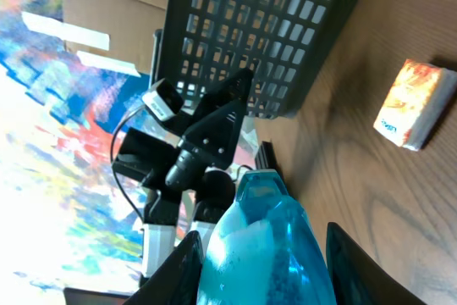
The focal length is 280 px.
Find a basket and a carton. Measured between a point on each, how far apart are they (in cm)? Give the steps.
Basket: at (252, 51), depth ~ 44.5 cm
Carton: at (416, 103), depth ~ 23.7 cm
Difference across the image ~ 19.0 cm
Depth difference = 44.5 - 23.7 = 20.8 cm
Distance = sqrt(difference across the image**2 + depth difference**2) = sqrt(19.0**2 + 20.8**2) = 28.2 cm
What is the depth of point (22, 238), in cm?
128.6
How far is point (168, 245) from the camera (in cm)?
49.9
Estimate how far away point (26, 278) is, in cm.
146.8
